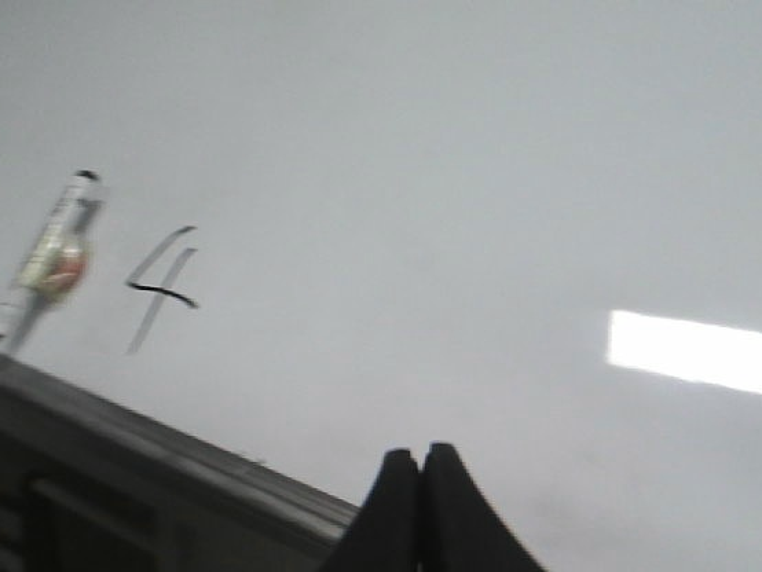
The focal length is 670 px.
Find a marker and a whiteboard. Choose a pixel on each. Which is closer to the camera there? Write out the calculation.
Marker: at (55, 255), depth ≈ 43.5 cm
Whiteboard: at (428, 191), depth ≈ 39.0 cm
Compare the depths: 39.0 < 43.5
Closer: whiteboard
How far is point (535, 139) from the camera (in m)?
0.383
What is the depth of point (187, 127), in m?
0.483
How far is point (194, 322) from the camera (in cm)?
39.5
